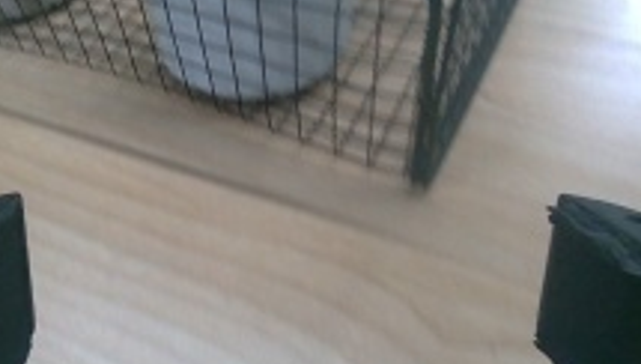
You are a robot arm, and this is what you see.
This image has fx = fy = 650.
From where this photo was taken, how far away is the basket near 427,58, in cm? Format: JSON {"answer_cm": 19.1}
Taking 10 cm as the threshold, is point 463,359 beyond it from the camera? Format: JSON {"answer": true}
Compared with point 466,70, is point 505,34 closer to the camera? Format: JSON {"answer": false}
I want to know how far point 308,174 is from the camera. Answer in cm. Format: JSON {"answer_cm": 23.7}
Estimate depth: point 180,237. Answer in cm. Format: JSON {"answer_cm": 21.8}
